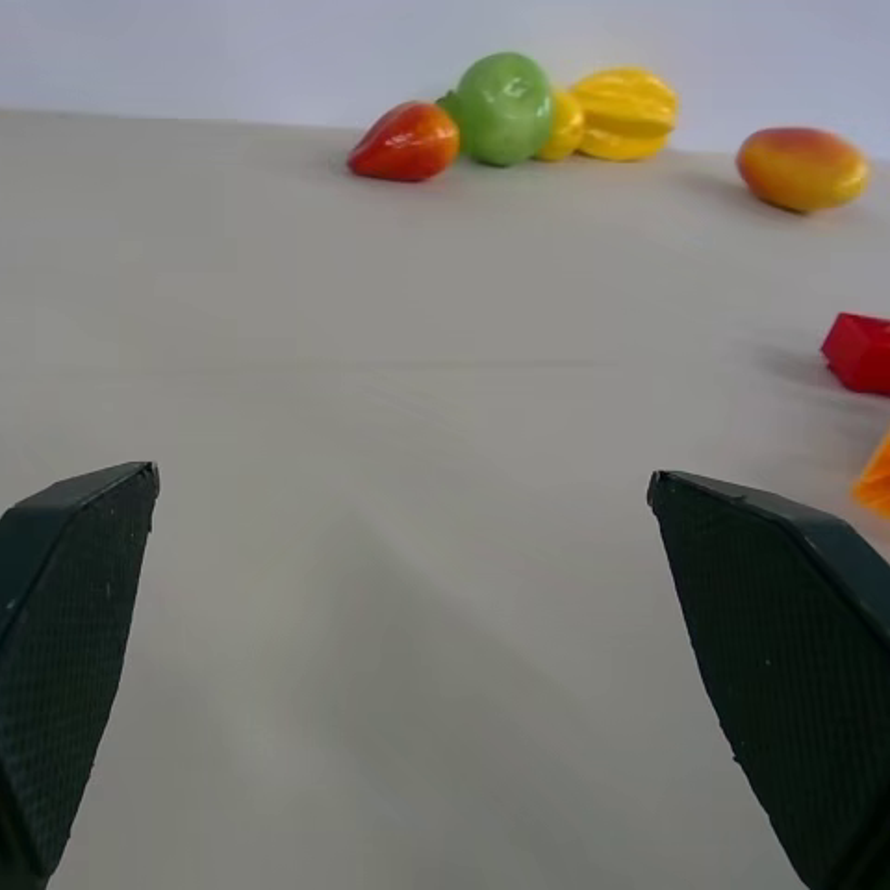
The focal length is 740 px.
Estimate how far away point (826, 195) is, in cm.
52.0
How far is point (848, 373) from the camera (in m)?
0.290
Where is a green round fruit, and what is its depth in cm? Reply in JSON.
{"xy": [505, 110], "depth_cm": 54.0}
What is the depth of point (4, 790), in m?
0.060
